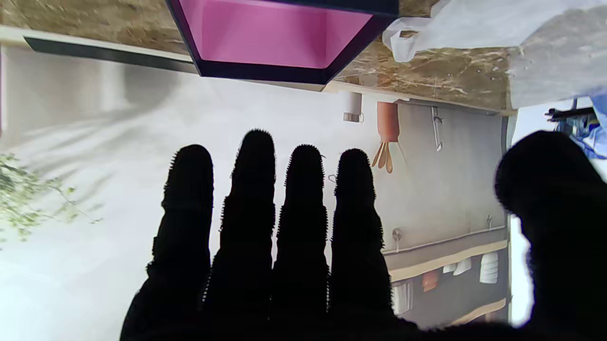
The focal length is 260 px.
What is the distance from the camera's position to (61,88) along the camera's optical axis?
1.214ft

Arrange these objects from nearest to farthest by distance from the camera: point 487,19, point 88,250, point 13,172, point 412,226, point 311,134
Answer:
point 487,19, point 13,172, point 88,250, point 311,134, point 412,226

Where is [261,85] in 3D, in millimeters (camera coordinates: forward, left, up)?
(510, 65, 166)

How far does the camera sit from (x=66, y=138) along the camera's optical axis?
376mm

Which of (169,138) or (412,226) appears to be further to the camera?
(412,226)

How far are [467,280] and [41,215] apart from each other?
3.323 feet

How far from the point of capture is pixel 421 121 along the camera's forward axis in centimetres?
68.4

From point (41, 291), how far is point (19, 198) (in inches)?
5.57

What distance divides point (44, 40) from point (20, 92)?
0.262ft

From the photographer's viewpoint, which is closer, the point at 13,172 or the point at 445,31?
the point at 445,31

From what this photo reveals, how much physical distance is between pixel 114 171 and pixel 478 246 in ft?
3.152

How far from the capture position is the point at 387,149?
0.641 m

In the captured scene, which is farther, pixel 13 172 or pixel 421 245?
pixel 421 245

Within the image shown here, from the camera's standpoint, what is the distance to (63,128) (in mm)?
374

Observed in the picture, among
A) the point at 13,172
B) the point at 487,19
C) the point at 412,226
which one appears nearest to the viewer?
the point at 487,19

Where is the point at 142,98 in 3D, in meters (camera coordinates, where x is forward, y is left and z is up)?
(0.419, 0.248, 0.115)

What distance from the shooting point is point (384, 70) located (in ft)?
1.411

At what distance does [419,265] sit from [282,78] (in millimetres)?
628

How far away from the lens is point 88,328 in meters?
0.399

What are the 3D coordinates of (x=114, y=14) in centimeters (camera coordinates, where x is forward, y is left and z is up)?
(27.5, 19.4, 16.6)

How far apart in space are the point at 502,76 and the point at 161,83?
584 mm

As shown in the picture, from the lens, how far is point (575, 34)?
296 mm

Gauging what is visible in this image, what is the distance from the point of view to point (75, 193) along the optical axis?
38.6 cm
